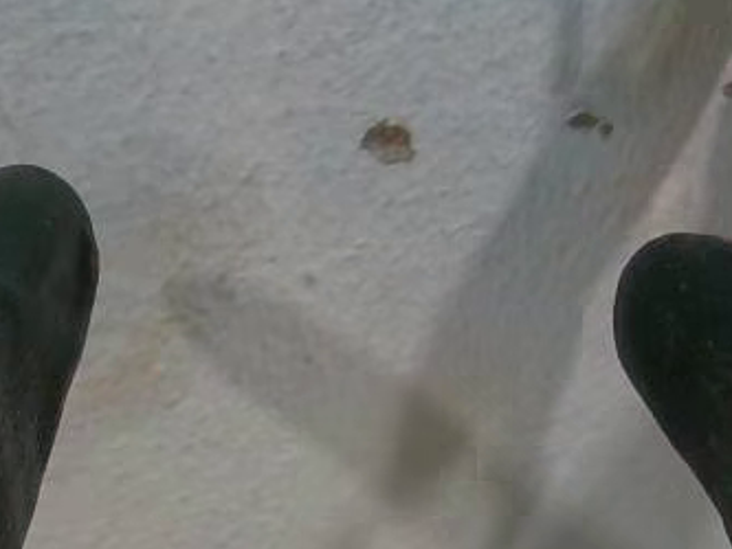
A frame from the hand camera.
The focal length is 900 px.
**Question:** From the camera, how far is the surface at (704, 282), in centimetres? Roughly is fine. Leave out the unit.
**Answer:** 9

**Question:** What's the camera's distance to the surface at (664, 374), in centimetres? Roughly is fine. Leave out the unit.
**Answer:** 10

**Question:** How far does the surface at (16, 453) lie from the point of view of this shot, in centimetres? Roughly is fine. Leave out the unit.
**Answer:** 8

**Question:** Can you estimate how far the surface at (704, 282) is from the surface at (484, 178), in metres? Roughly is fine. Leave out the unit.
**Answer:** 0.07

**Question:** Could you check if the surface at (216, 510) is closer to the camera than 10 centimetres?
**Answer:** No

